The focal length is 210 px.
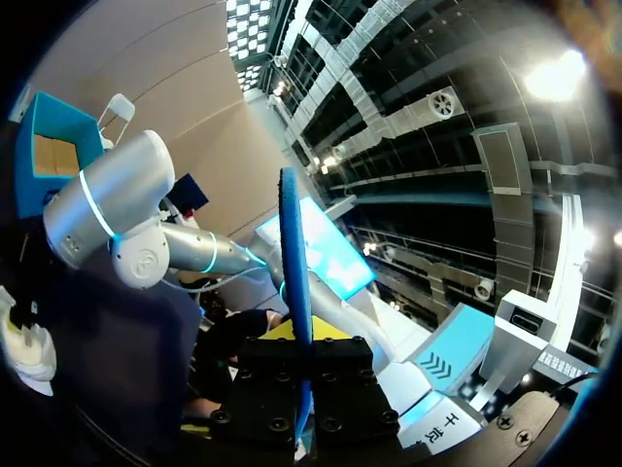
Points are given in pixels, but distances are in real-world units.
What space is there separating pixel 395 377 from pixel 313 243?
1.443 metres

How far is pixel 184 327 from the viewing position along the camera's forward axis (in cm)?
64.8

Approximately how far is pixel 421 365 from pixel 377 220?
23.860 ft

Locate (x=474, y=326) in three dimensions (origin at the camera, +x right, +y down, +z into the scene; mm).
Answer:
(1648, 875, 1407)

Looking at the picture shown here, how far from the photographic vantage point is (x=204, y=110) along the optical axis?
6.131ft

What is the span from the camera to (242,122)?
2.089m

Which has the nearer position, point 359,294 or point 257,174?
point 257,174

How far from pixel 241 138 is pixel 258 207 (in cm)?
86.0

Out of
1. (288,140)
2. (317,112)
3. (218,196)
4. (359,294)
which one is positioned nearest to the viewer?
(218,196)

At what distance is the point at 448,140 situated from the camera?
3998 millimetres

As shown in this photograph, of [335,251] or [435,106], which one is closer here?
[335,251]

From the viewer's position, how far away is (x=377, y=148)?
627.8 cm

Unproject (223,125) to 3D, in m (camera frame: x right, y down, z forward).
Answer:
(-1.027, -1.339, 2.037)

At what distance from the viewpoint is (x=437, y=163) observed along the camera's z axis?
4.697 metres

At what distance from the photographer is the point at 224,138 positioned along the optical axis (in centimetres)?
205.1

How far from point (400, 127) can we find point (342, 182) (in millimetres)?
4417

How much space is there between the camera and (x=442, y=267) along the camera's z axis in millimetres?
5669
